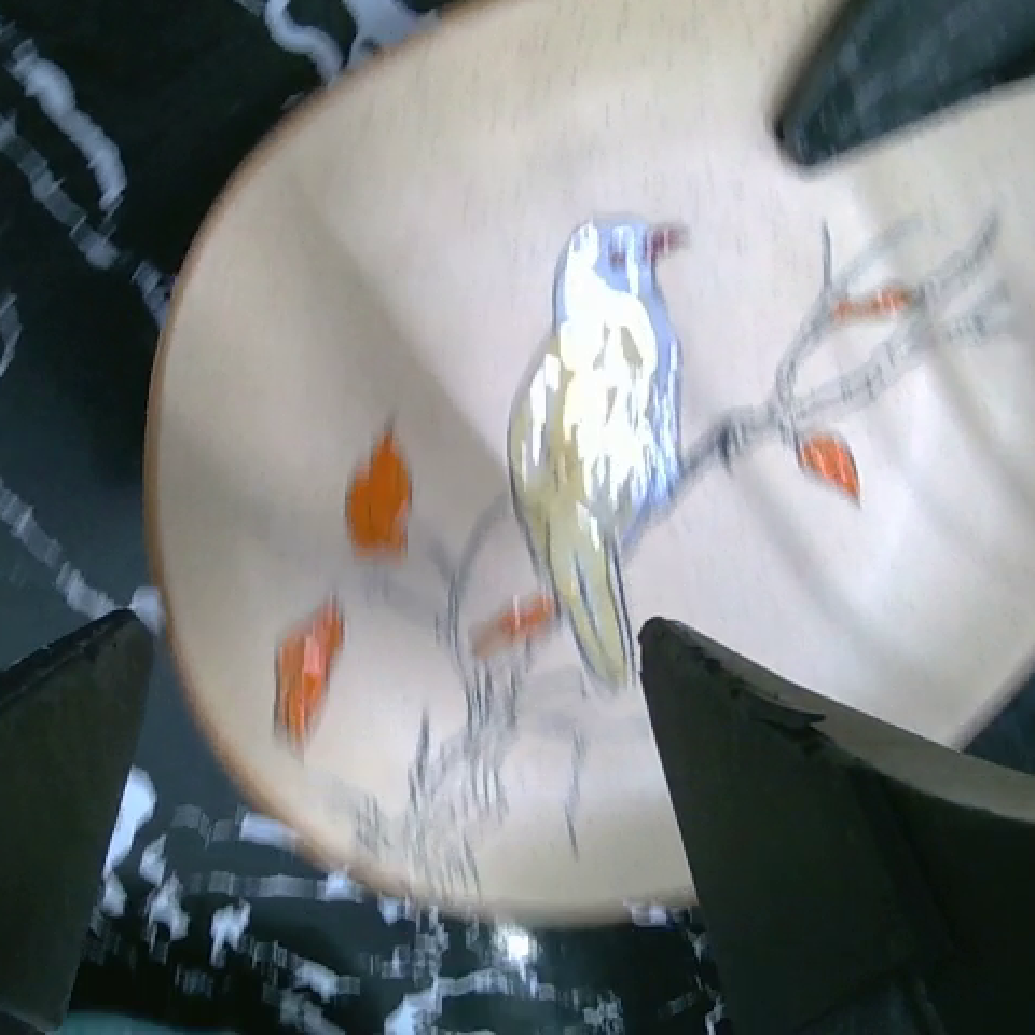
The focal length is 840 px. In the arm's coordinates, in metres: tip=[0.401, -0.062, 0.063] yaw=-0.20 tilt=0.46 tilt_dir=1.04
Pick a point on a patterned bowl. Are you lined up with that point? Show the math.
Patterned bowl: pixel (533, 367)
Spot straight below the gripper: (381, 568)
Gap right in the image ≈ 0.031 m
Gap up in the image ≈ 0.039 m
Image right, in the arm's axes = (cos(yaw), sin(yaw)) = (cos(-0.20), sin(-0.20)) = (0.980, -0.199)
Image up, in the arm's axes = (-sin(yaw), cos(yaw)) = (0.199, 0.980)
Move = gap right × image right + gap up × image up = 0.031 × (0.980, -0.199) + 0.039 × (0.199, 0.980) = (0.038, 0.032) m
New position = tip + move = (0.401, -0.062) + (0.038, 0.032) = (0.439, -0.030) m
Length of the move = √(0.038² + 0.032²) = 0.050 m
Lined up (within 0.02 m)? 0.050 ≥ 0.02, so no
